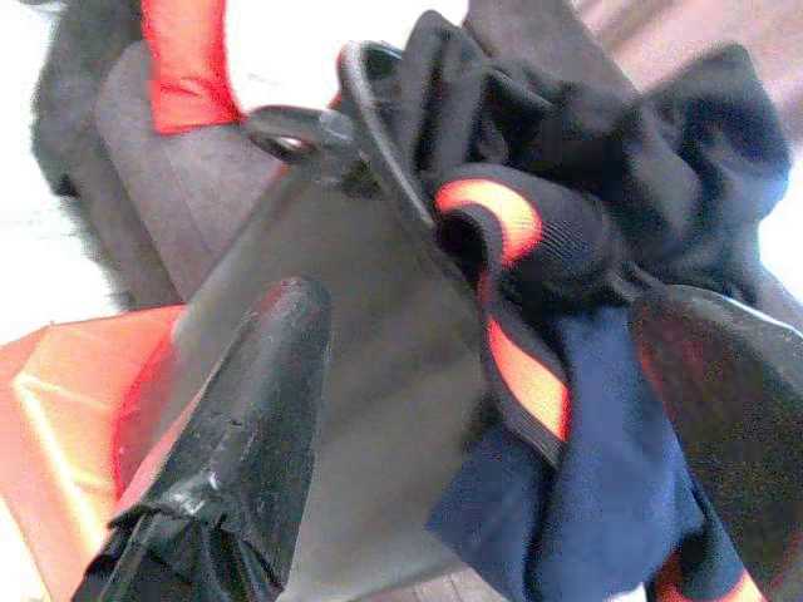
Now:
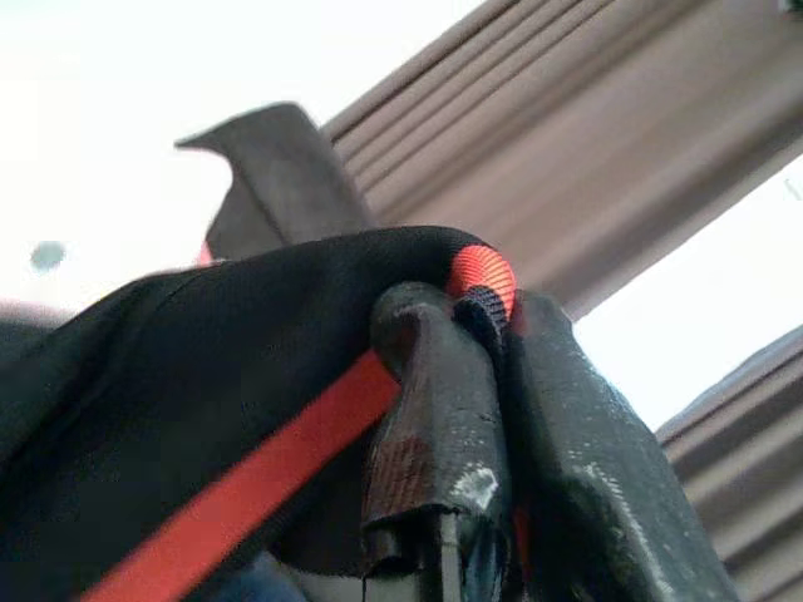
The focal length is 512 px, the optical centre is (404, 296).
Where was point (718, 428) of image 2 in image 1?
out of view
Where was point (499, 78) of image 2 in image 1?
out of view
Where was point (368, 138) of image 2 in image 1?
out of view
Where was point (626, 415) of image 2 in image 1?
on the gripper
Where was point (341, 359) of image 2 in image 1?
moved
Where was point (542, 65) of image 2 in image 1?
out of view
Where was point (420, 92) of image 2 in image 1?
out of view
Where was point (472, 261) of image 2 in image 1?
moved
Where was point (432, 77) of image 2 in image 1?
out of view
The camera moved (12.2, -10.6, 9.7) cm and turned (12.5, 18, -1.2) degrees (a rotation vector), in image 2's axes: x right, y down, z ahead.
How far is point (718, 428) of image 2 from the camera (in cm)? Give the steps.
Match in image 1: out of view, so can't triangulate
Estimated depth ≈ 92.1 cm
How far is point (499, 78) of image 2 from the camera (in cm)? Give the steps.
Match in image 1: out of view, so can't triangulate
Estimated depth ≈ 110.1 cm
